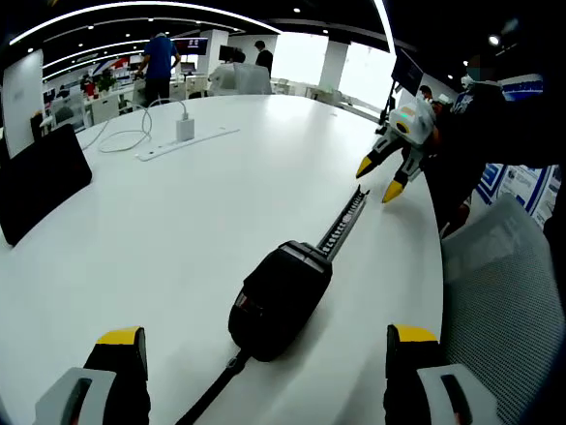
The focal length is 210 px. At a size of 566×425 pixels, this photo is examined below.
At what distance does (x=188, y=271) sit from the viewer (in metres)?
0.19

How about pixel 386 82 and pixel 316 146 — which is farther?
pixel 386 82

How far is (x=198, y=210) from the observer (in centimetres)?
26.0

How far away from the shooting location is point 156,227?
0.22m

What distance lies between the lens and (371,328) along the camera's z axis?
17.5cm

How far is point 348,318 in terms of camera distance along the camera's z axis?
182 millimetres

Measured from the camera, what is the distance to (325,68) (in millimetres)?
4768

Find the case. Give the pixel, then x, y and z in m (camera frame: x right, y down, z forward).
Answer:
[281,297], at (-0.001, 0.046, 0.106)

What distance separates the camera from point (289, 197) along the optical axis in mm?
326

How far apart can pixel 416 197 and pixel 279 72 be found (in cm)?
664.1

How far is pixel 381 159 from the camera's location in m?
0.36

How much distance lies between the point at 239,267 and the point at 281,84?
20.496 feet

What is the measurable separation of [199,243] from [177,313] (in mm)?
87

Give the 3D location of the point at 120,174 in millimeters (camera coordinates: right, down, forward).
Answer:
(-299, -77, 291)

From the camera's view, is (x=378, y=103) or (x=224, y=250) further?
(x=378, y=103)

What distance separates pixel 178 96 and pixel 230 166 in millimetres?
3326

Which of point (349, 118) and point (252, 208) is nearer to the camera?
point (252, 208)

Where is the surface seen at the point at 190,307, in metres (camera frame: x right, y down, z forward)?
(-0.084, 0.085, 0.158)
